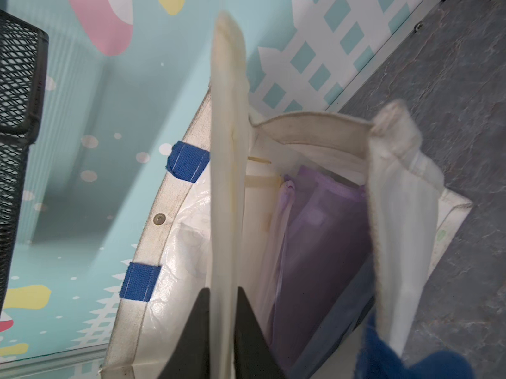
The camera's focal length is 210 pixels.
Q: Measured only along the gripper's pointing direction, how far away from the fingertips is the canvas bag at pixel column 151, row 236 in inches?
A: Approximately 5.1 inches
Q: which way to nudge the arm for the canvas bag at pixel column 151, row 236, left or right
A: Left
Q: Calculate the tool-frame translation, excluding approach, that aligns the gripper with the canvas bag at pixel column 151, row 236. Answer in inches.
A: Left: 3.3 inches, down: 2.8 inches
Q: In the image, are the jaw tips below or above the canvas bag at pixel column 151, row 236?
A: Below
